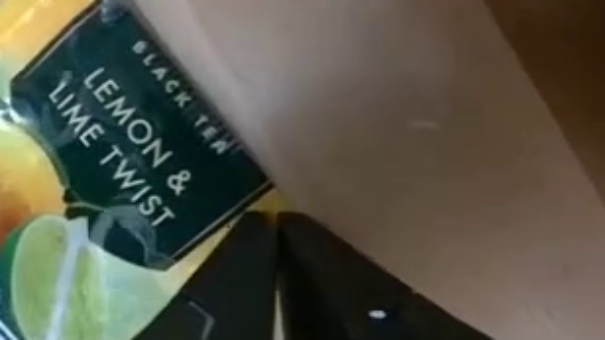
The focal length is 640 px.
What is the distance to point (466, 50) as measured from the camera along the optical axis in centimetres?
10.3

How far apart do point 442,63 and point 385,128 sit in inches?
0.53

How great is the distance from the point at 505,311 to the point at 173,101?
0.067 metres

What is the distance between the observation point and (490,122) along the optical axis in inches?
4.17

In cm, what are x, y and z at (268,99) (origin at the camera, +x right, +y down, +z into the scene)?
(-0.6, -1.2, 10.5)

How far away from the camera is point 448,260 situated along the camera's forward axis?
0.364 ft

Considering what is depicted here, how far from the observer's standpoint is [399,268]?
4.34 inches

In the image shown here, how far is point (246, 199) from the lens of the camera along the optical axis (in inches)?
4.26

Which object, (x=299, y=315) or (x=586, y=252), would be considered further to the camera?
(x=586, y=252)

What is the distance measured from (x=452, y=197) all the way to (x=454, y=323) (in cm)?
4.1

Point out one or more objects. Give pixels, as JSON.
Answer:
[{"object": "flat square yellow-green paper sachet", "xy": [44, 181]}]

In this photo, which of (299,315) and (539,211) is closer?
(299,315)

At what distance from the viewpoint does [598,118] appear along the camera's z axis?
10.6cm

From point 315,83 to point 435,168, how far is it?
0.024 m

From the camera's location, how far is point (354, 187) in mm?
108

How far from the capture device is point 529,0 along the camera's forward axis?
100 millimetres

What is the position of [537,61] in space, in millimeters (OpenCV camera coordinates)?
(36, -17, 102)
